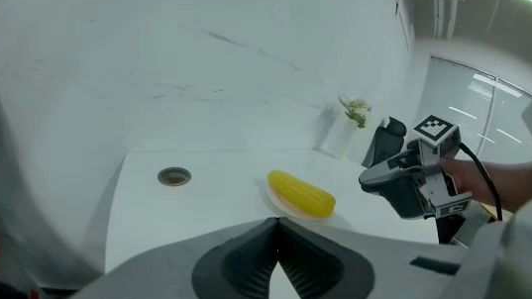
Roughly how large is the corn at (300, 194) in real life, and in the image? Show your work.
Actual span ≈ 15.0 cm
Edge pixels: (267, 177), (332, 210)
Apparent span = √((332 − 267)² + (210 − 177)²) = 73 px
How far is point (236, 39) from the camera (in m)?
0.344
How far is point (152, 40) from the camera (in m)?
0.232
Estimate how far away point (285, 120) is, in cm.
57.7
